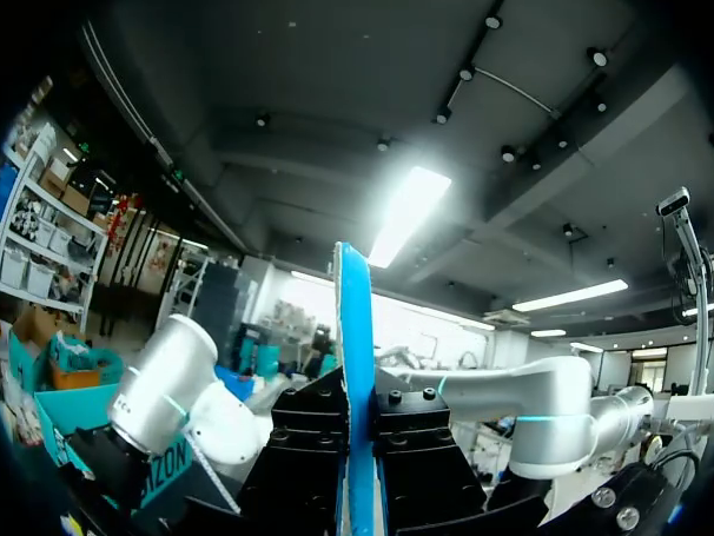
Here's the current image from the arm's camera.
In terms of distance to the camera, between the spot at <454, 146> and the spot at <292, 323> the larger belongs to the spot at <292, 323>.
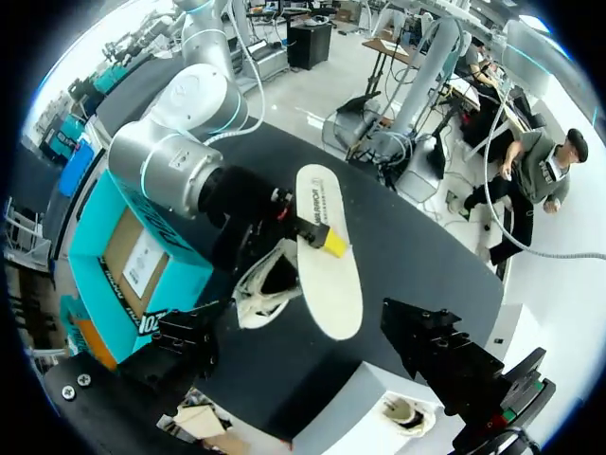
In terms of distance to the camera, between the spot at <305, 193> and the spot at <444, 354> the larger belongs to the spot at <305, 193>.
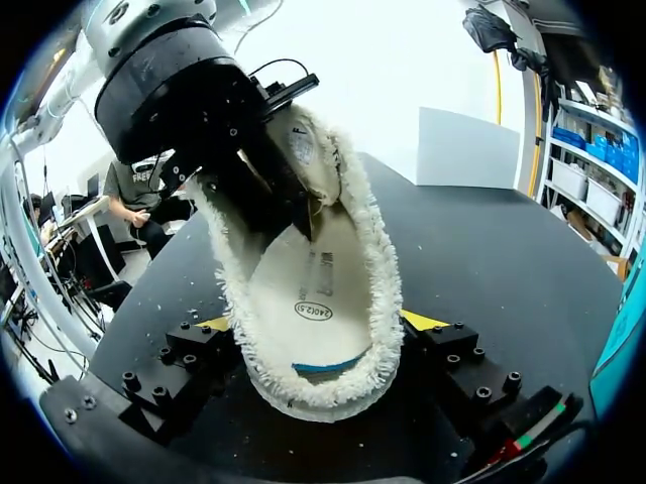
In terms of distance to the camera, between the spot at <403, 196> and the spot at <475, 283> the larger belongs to the spot at <403, 196>.
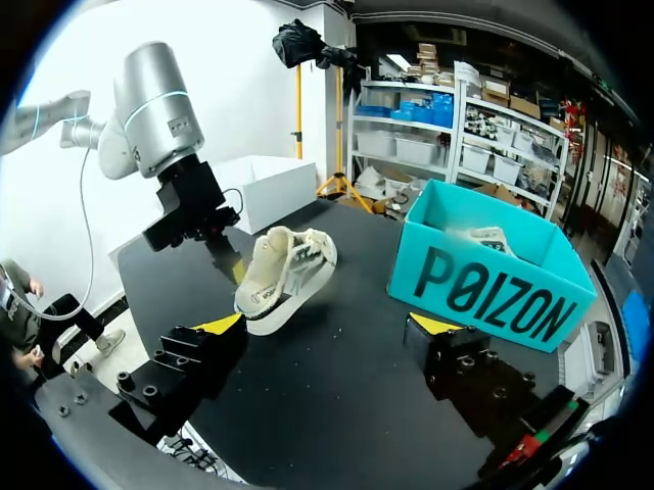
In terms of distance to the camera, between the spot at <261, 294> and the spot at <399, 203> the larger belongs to the spot at <399, 203>.
